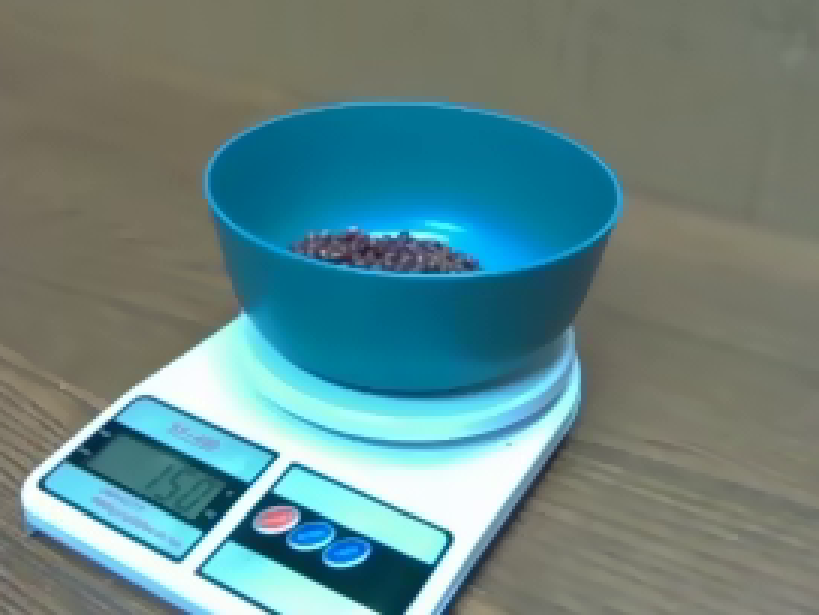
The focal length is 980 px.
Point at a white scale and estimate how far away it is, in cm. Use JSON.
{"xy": [290, 498], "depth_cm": 34.2}
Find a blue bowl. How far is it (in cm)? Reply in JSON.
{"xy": [459, 176], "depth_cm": 47.3}
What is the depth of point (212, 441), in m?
0.364
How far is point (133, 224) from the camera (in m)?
0.565
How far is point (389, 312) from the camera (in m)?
0.331
